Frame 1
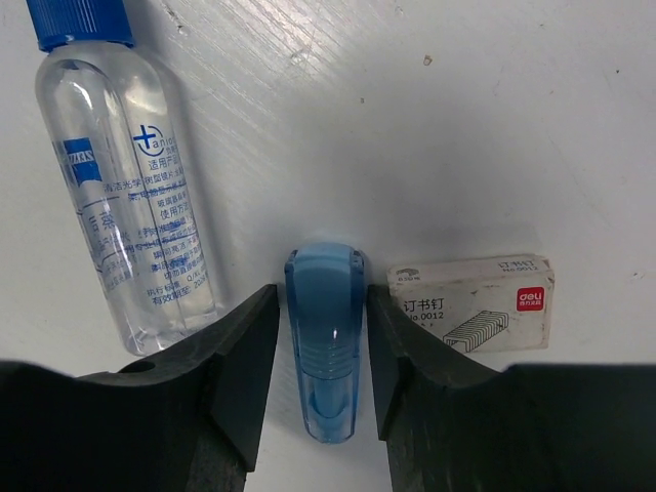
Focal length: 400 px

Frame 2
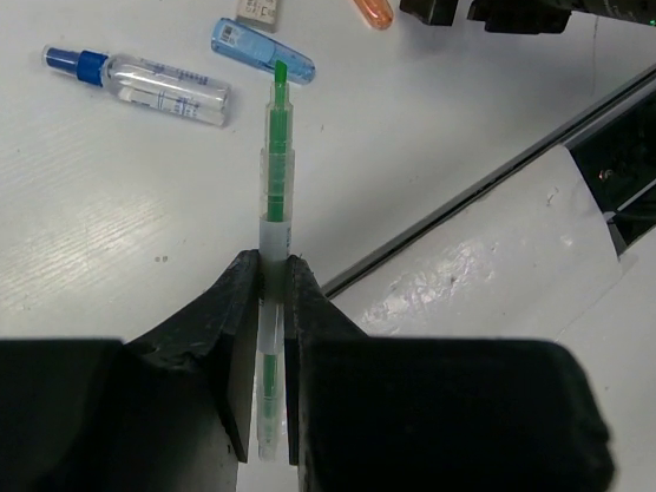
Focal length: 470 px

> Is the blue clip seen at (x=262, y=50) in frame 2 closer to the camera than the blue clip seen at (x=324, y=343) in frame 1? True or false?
false
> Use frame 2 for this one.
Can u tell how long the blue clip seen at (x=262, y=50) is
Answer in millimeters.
approximately 85 mm
